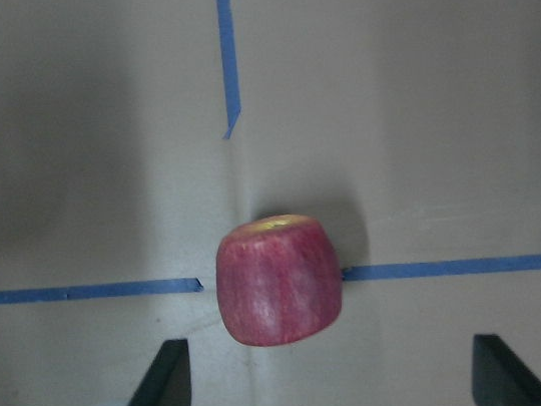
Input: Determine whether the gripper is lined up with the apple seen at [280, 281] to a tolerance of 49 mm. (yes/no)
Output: Yes
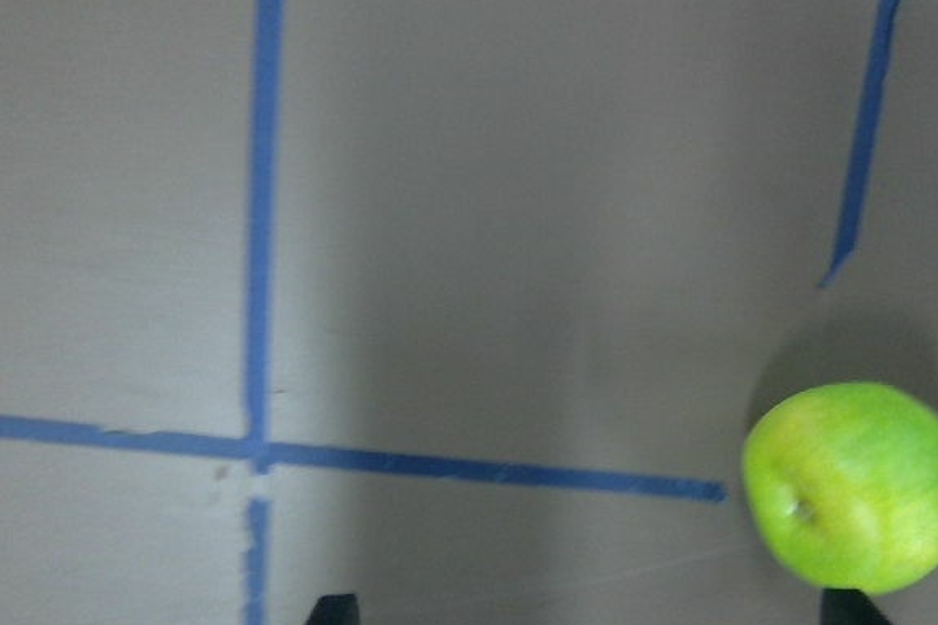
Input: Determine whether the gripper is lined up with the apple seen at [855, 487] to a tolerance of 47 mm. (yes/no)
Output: No
